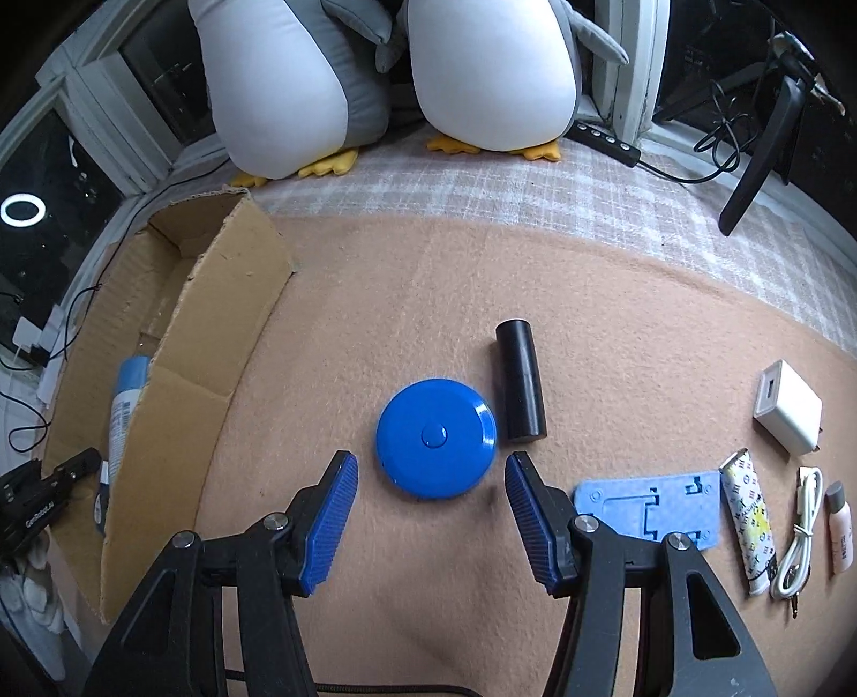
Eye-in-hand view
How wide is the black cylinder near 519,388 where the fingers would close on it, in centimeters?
~1.6 centimeters
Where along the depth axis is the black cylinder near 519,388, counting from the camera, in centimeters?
~13.1 centimeters
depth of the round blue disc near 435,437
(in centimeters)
~12.9 centimeters
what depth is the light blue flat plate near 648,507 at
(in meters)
~0.109 meters
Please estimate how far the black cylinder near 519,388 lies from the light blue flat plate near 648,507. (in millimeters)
~79 millimeters
